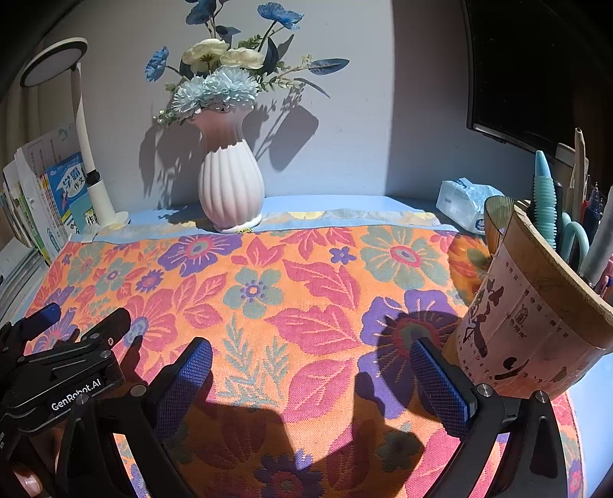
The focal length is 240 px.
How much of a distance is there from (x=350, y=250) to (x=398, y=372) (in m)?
0.147

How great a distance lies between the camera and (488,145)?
0.312 meters

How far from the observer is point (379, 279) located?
0.223 m

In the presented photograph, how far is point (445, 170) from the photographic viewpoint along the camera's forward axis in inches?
14.35

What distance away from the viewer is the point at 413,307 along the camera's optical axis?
19.4 cm

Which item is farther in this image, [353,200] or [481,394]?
[353,200]

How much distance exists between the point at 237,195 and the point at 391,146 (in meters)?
0.273

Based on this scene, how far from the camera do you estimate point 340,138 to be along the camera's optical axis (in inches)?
13.81

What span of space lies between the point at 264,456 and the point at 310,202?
36.5 cm

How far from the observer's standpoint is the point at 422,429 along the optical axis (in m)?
0.113

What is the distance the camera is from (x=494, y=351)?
0.085 meters

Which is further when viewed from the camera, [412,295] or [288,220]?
[288,220]

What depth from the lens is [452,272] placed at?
0.733 feet

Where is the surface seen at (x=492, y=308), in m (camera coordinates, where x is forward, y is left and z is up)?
(0.089, -0.089, -0.018)

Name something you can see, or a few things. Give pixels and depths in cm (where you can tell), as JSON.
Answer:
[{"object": "pen holder", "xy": [528, 321]}, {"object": "counter", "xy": [344, 202], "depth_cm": 38.4}]

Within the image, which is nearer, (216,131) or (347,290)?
(347,290)

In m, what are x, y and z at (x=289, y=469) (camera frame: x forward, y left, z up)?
(0.101, 0.012, -0.115)

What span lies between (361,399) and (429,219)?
0.297 metres
